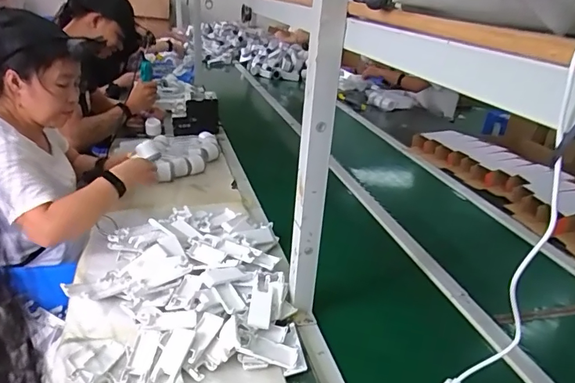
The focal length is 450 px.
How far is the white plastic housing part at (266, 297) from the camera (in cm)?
83.5
